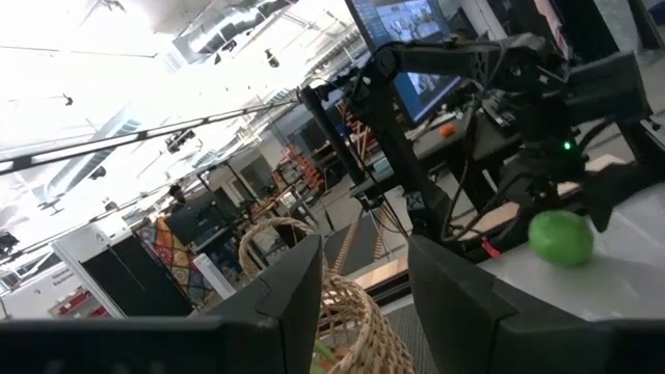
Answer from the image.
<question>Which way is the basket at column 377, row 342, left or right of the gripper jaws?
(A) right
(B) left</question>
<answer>A</answer>
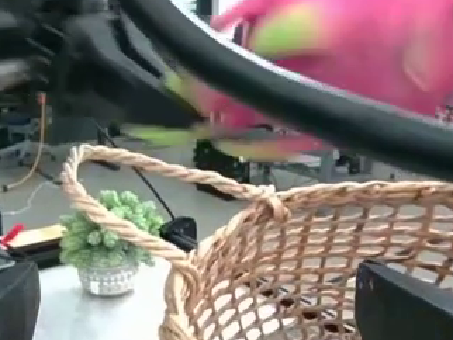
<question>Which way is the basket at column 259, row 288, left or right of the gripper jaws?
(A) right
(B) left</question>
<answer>A</answer>
